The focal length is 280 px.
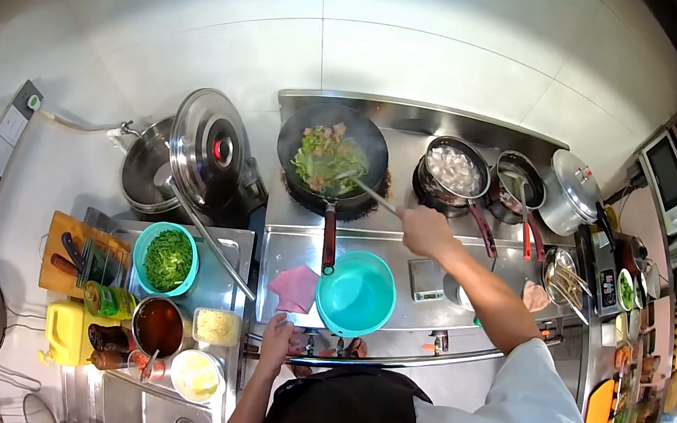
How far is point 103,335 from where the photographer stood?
464mm

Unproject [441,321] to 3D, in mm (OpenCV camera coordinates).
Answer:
(339, 346, 806)

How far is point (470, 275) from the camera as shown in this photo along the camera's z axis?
0.39 metres

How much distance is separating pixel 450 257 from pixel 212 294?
66.1cm

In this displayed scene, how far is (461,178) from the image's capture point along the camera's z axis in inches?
33.79

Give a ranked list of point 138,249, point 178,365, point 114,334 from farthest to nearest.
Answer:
point 138,249
point 178,365
point 114,334

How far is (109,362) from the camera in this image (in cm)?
47.7

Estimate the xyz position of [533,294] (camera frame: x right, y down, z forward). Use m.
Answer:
(0.744, 0.287, 0.825)

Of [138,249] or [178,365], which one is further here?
[138,249]

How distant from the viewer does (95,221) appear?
2.405 feet

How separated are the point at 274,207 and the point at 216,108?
388mm

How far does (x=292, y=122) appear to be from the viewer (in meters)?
0.82

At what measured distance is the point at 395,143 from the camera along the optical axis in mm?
985

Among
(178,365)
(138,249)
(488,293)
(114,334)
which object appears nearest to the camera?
(488,293)

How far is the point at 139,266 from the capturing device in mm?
648

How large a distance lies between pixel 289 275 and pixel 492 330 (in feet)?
1.92

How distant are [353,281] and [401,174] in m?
0.40

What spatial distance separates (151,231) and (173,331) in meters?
0.31

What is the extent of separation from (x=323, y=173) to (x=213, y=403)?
0.77m

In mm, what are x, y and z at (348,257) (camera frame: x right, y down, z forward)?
(29, 138, 824)

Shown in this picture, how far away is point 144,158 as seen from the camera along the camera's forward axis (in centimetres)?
85.9

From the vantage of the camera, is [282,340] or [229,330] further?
[229,330]

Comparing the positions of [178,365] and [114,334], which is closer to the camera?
[114,334]
